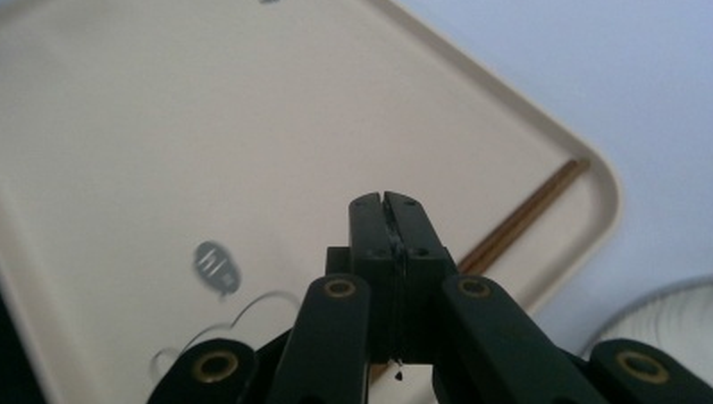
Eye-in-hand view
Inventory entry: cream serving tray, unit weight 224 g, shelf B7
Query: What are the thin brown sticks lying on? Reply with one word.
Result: Tray
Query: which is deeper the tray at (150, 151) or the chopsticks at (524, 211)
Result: It's the tray.
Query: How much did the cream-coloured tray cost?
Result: I can't tell the tray's price from the photo.
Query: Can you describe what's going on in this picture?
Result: A black gripper reaches over a cream tray with rounded corners, which holds brown sticks and has a grey printed design, with a pale surface and part of a round white object beside it.
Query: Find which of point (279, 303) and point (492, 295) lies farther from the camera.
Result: Point (279, 303), I'd say.
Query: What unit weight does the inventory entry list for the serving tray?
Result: The entry lists a unit weight of 224 g.
